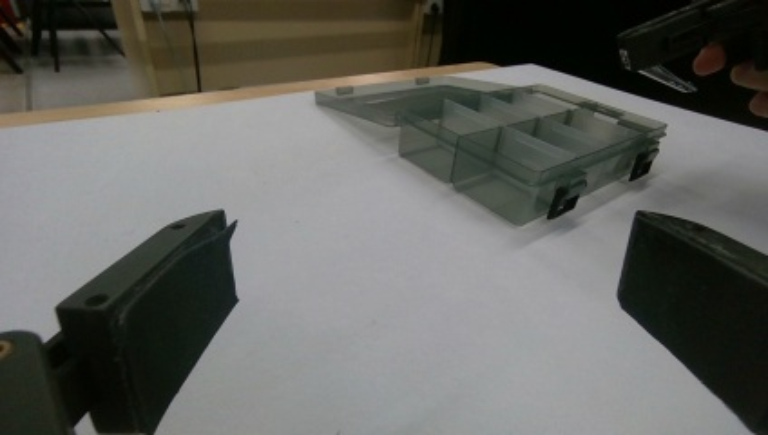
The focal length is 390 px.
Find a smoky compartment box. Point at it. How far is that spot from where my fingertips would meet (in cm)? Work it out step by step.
Where the fingertips would meet: at (418, 224), depth ~ 11.2 cm
Smoky compartment box: at (529, 145), depth ~ 28.2 cm
Forward = object depth - fingertip depth = 28.2 - 11.2 = 17.0 cm
Right of the fingertips ~ 9.5 cm
Down from the fingertips ~ -5.4 cm
Total distance = sqrt(forward**2 + right**2 + down**2) = sqrt(17.0**2 + 9.5**2 + (-5.4)**2) = 20.2 cm
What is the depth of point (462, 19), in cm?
148.5
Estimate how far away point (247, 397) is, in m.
0.148
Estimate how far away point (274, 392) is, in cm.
15.1
